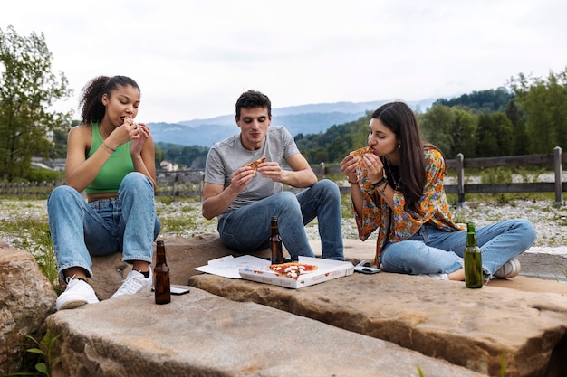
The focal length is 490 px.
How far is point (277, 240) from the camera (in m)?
3.039
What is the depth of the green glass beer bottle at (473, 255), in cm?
236.5
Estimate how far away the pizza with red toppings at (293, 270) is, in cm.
266.2
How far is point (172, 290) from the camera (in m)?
2.592
